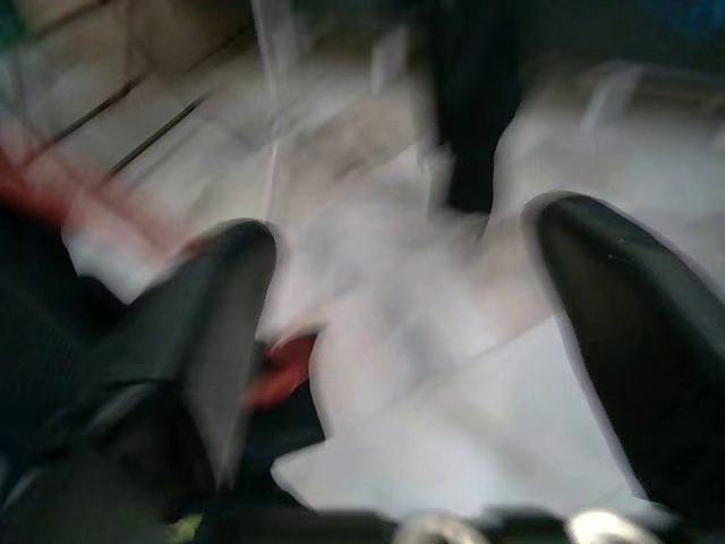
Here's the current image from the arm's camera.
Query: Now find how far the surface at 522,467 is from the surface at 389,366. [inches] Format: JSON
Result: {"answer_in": 12}
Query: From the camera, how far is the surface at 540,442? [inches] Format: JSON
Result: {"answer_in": 33}
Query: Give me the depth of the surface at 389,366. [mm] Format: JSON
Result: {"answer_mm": 927}
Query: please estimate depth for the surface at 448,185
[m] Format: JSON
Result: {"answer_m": 0.86}
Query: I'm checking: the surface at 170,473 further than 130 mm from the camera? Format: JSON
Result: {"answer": false}
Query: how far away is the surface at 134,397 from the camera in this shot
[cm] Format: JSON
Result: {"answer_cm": 6}
